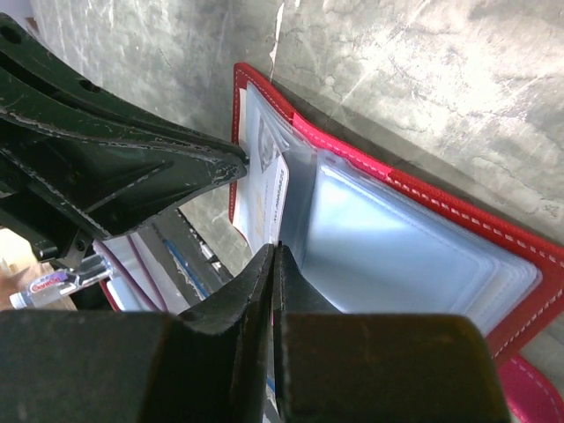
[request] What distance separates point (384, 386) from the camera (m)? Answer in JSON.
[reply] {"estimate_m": 0.030}
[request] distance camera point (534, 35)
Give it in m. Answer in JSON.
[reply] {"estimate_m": 0.080}
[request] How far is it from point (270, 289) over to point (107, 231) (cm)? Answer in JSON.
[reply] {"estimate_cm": 11.7}
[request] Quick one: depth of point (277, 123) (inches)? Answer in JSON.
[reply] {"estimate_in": 5.5}
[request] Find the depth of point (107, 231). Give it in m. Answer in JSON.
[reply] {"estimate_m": 0.179}
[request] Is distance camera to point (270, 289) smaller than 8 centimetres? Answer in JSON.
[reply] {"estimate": false}
